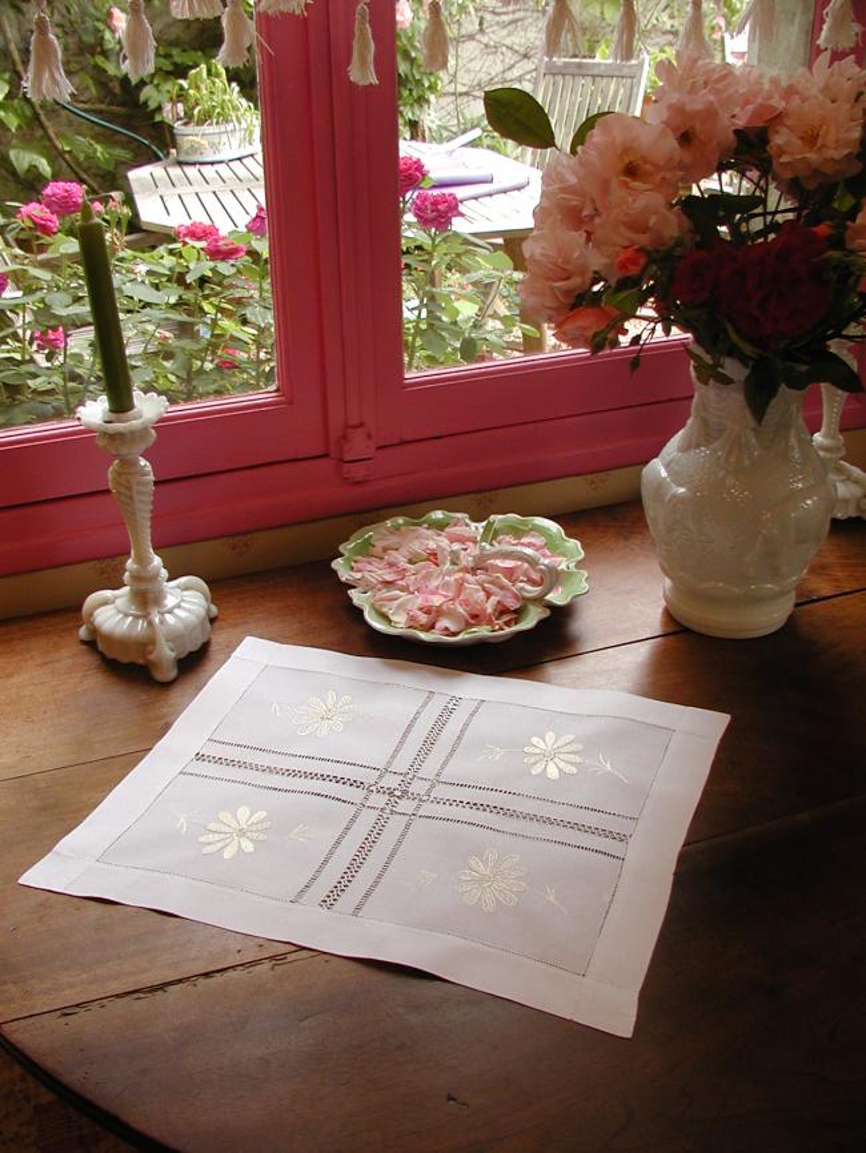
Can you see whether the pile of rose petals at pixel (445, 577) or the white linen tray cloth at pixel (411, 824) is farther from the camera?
the pile of rose petals
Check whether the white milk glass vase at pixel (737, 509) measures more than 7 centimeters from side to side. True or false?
true
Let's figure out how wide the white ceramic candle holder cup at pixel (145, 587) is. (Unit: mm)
95 millimeters
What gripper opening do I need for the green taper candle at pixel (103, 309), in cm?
1.9 centimeters
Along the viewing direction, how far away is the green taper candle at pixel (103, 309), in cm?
142.9 centimeters
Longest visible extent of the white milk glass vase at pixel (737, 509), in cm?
22.6 centimeters
